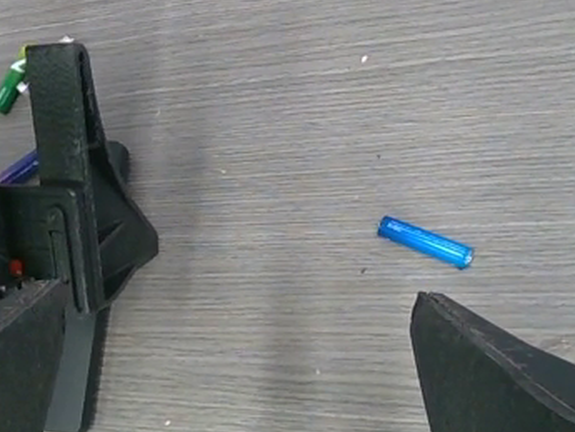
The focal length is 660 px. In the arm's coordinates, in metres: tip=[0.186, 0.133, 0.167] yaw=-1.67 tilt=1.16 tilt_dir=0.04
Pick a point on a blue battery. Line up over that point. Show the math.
Blue battery: at (402, 234)
Spot straight below the gripper: (346, 355)
Offset right in the picture ≈ 0.028 m
Offset up in the picture ≈ 0.053 m
Picture right, in the arm's axes = (cos(yaw), sin(yaw)) = (cos(-1.67), sin(-1.67)) = (-0.099, -0.995)
Picture up, in the arm's axes = (-sin(yaw), cos(yaw)) = (0.995, -0.099)
Move = offset right × picture right + offset up × picture up = 0.028 × (-0.099, -0.995) + 0.053 × (0.995, -0.099) = (0.050, -0.033) m
New position = tip + move = (0.186, 0.133) + (0.050, -0.033) = (0.236, 0.100) m
Length of the move = √(0.050² + (-0.033)²) = 0.060 m
Already lined up (within 0.02 m)? 0.060 ≥ 0.02, so no
